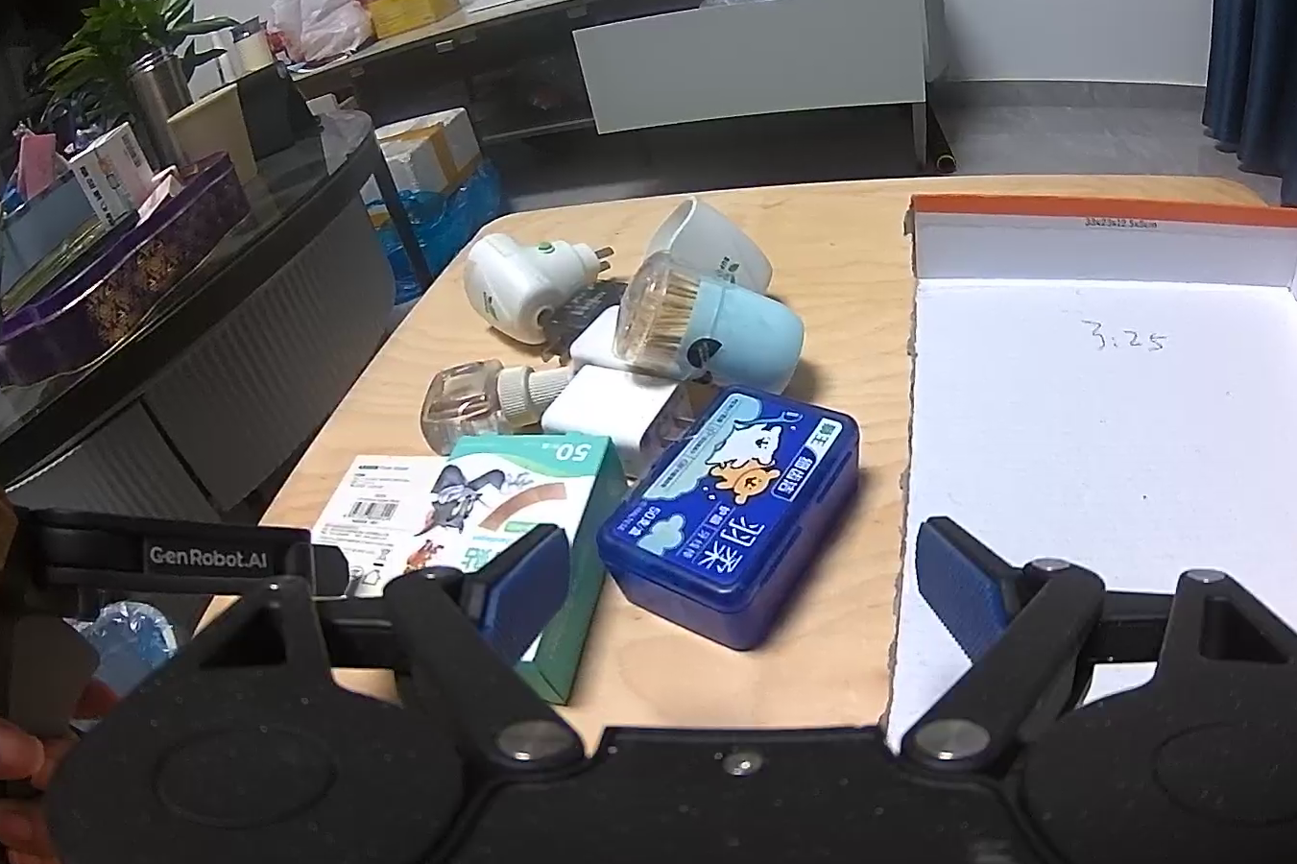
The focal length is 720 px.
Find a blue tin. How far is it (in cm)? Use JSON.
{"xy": [732, 514], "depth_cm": 22.6}
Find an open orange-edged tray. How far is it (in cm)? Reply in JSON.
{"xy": [1171, 436], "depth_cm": 25.4}
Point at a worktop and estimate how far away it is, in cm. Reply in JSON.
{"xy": [815, 658], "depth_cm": 21.5}
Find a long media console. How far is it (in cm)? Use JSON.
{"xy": [738, 25], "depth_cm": 110.1}
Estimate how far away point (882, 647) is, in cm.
21.4
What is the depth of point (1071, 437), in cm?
26.5
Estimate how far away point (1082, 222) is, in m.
0.330
